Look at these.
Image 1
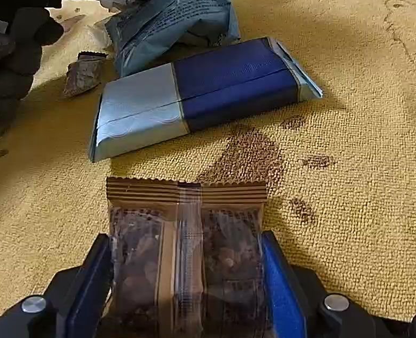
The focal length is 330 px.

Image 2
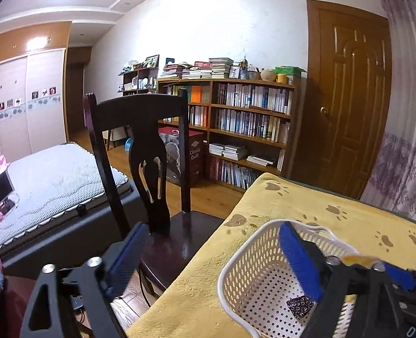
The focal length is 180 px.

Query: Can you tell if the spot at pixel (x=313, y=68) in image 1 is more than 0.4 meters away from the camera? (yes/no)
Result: No.
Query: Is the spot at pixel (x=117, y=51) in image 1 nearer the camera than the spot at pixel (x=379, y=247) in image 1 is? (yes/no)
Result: No.
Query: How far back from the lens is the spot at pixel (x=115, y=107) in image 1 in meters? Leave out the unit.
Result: 0.172
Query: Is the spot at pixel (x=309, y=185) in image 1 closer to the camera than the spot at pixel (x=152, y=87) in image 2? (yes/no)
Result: Yes.
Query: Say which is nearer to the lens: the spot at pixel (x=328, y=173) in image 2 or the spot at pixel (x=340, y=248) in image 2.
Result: spot at pixel (x=340, y=248) in image 2
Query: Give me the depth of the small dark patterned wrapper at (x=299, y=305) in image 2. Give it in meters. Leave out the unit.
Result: 0.160
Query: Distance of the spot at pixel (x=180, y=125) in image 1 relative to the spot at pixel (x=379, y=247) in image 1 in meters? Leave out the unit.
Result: 0.107
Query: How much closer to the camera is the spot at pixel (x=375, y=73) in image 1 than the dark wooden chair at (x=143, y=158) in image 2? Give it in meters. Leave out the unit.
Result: 0.422
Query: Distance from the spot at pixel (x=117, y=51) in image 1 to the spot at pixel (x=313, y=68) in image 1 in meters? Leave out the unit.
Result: 0.135
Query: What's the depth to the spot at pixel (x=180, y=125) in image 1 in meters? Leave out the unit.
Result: 0.161
